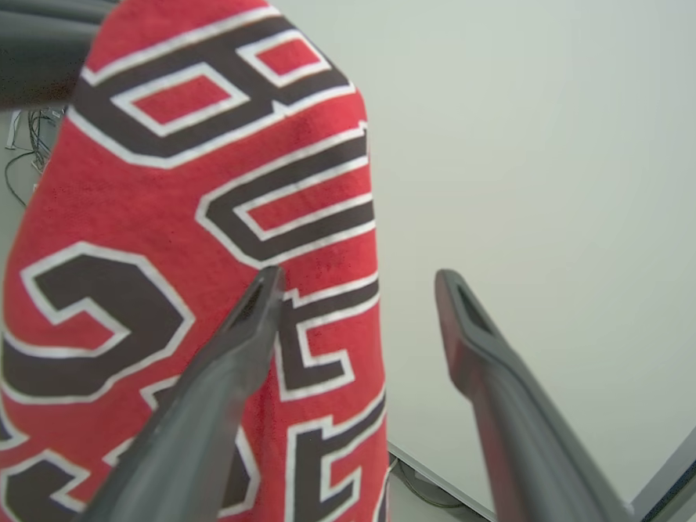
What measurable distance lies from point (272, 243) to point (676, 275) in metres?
0.60

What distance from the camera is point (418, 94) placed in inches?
24.16

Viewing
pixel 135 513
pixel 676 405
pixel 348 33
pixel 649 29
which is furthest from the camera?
pixel 348 33

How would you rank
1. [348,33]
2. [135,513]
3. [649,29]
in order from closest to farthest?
[135,513]
[649,29]
[348,33]

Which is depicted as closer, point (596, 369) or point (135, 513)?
point (135, 513)

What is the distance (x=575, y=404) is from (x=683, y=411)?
0.14m

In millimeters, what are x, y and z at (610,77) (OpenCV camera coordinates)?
(349, -245, 488)

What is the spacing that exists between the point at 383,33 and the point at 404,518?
862 mm

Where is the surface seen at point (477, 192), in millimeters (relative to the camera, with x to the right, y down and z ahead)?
(202, -108, 596)

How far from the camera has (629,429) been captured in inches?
21.53

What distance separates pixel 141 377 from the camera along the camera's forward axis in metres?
0.10

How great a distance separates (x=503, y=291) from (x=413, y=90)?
355 millimetres

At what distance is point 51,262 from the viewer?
9.1cm

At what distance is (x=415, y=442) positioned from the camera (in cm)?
72.5

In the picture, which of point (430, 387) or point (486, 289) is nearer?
point (486, 289)

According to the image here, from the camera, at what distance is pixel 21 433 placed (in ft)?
0.32

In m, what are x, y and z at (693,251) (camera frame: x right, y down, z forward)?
(0.454, -0.012, 0.476)

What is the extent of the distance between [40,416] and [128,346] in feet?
0.09

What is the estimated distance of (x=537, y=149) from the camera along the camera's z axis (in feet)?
1.79

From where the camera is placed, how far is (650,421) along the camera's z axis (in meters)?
0.53

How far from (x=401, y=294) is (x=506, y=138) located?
12.13 inches

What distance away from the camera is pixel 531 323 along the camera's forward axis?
591 mm
